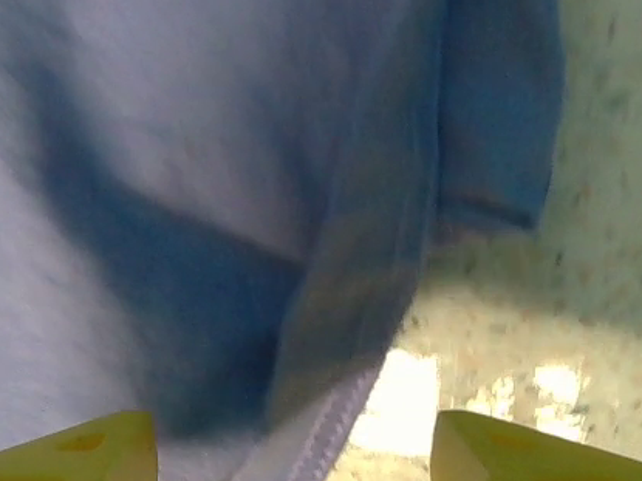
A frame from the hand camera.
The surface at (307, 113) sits 4.4 inches from the camera.
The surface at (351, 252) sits 4.5 inches from the camera.
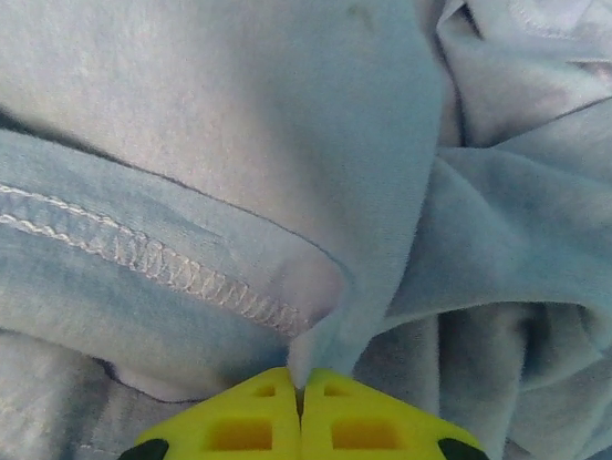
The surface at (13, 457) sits 3.1 inches from the camera.
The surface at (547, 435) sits 5.6 inches from the camera.
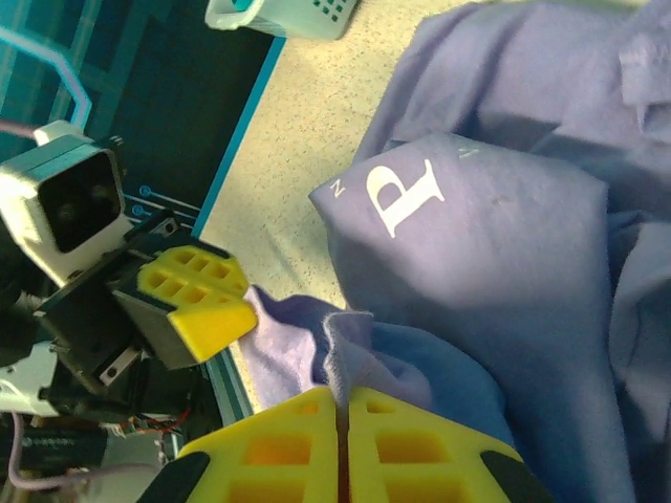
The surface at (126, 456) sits 26.0 inches from the camera.
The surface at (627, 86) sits 6.5 inches from the camera.
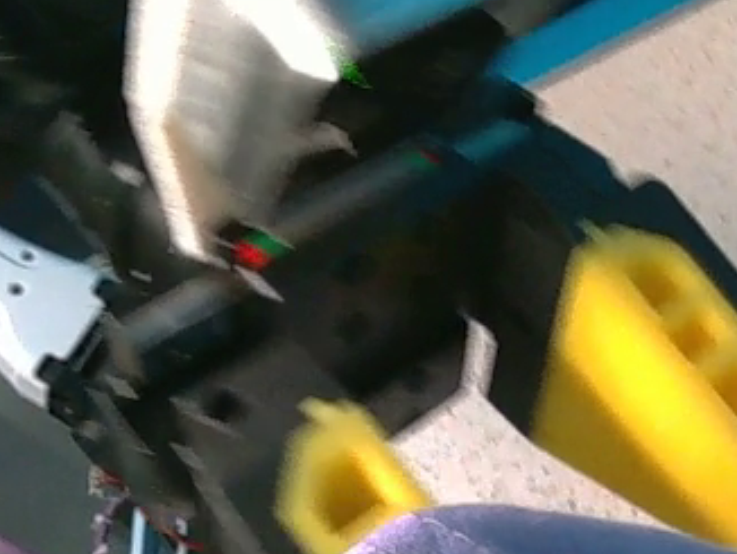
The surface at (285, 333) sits 5.8 inches from the camera.
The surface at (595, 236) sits 6.1 inches from the camera.
